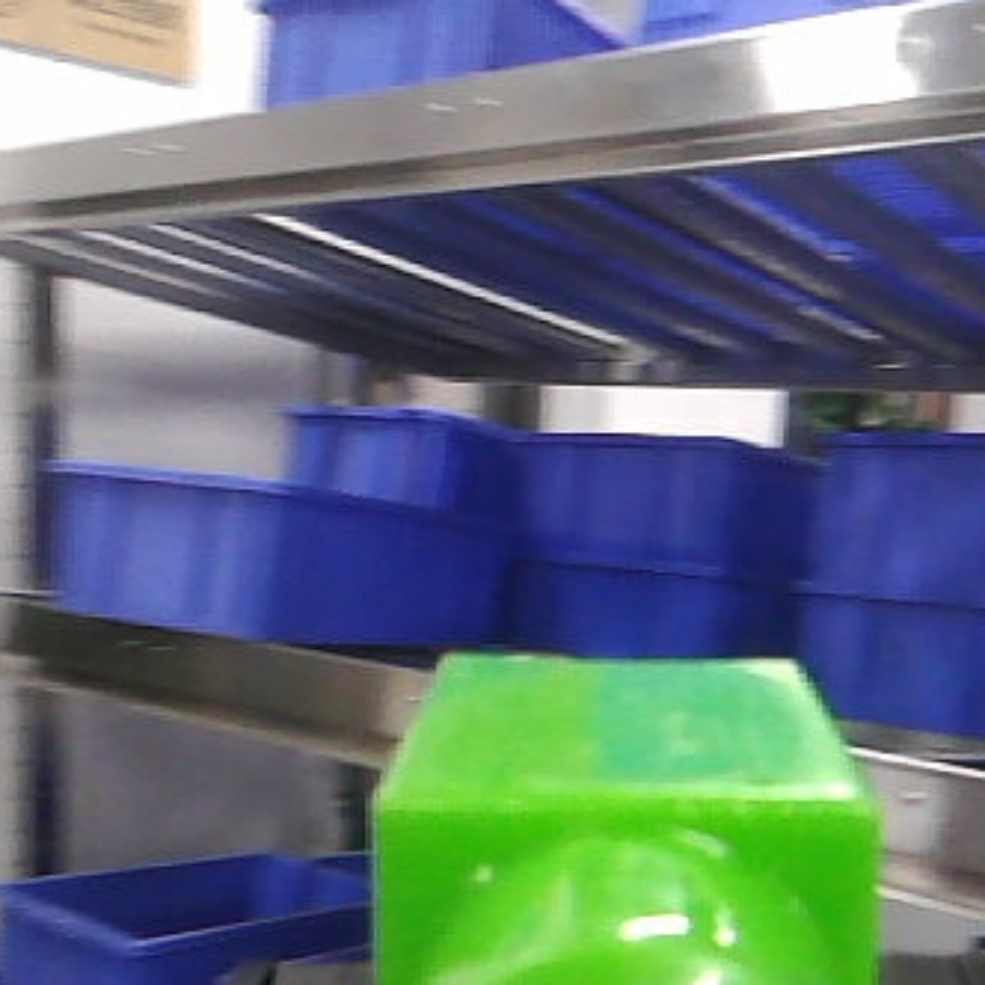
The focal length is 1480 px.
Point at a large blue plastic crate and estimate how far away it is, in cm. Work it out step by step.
Location: (238, 556)
Edge pixels: (264, 637), (285, 484)
Apparent size = √((285 - 264)² + (637 - 484)²) = 154 px
Physical size ≈ 16.8 cm
Distance from the camera = focal length × physical size / apparent size = 1480 × 16.8 / 154 = 161.5 cm
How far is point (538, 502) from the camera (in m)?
1.859
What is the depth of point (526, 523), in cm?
187.5
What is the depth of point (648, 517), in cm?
175.4
